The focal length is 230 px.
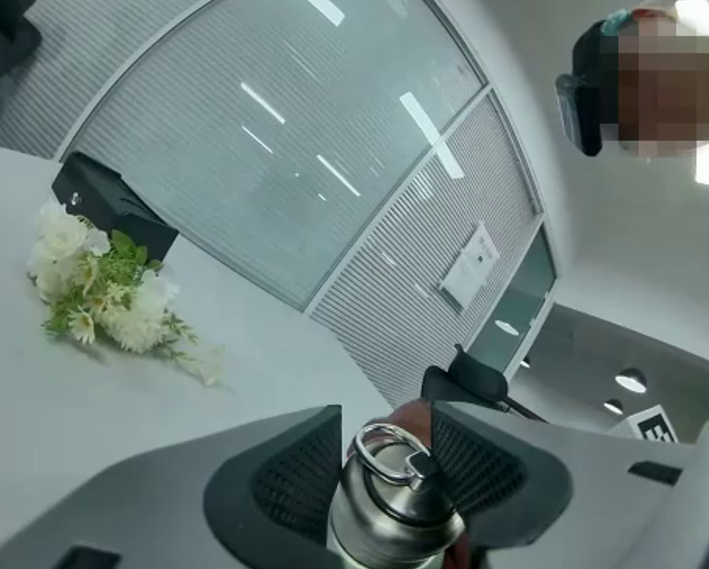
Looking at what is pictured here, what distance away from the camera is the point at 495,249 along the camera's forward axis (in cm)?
130.5

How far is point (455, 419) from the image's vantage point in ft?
0.239

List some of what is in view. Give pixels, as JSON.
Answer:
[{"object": "black box", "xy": [108, 202]}, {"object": "bottle", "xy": [389, 522]}]

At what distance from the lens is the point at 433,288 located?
119.6 centimetres

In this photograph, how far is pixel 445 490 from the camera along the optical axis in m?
0.072

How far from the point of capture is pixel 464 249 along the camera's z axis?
47.15 inches

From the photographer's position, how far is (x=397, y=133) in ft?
2.964

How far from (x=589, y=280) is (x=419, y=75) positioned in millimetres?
2513

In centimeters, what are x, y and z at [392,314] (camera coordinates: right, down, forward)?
(18.4, 14.8, 112.5)

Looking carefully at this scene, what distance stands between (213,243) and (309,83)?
0.658 metres

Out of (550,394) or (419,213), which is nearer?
(419,213)

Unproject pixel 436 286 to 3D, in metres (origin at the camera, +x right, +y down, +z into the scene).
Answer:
(0.434, 0.011, 1.201)

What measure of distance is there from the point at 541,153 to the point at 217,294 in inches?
84.49

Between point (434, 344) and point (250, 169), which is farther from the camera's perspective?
point (434, 344)

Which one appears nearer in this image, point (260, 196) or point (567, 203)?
point (260, 196)

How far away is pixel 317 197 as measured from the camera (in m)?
0.851

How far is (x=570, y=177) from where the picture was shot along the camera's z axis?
158.1 centimetres

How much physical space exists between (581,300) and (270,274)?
2721 mm
